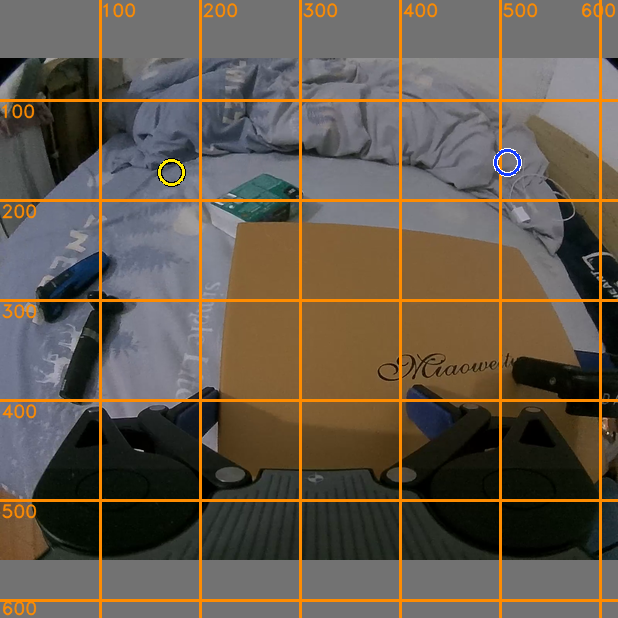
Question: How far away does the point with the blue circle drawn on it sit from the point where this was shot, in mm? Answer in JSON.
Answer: {"answer_mm": 742}

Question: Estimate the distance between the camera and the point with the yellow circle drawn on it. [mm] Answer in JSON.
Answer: {"answer_mm": 539}

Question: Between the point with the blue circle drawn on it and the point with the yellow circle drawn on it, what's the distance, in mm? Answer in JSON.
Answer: {"answer_mm": 1057}

